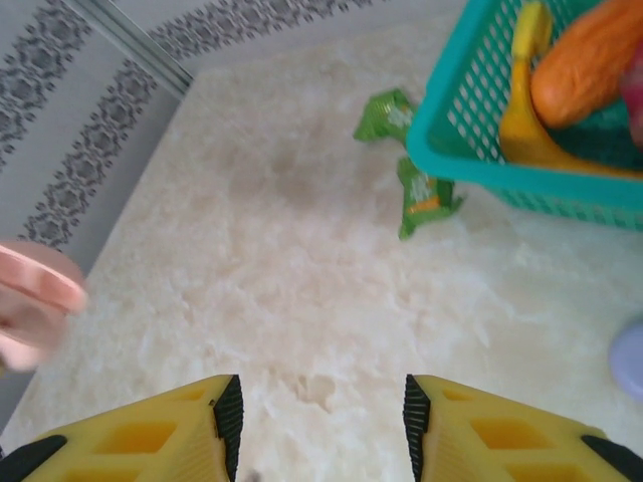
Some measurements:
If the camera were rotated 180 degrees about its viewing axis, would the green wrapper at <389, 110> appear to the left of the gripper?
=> yes
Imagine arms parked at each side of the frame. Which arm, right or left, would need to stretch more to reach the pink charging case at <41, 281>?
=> right
